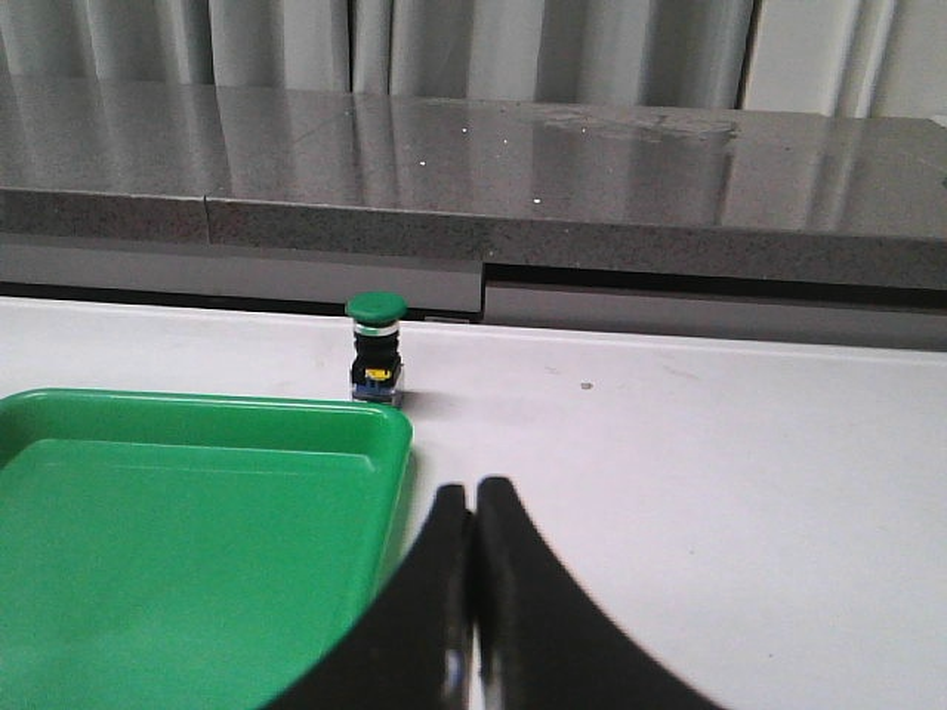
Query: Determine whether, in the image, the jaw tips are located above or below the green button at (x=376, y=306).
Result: Below
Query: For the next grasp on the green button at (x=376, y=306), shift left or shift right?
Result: Left
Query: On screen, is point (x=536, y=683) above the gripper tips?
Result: No
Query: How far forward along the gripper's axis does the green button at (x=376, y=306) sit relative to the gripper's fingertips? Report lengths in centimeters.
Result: 34.2 cm
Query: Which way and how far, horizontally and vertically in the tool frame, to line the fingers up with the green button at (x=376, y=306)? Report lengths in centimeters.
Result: Left by 6.1 cm, down by 7.2 cm
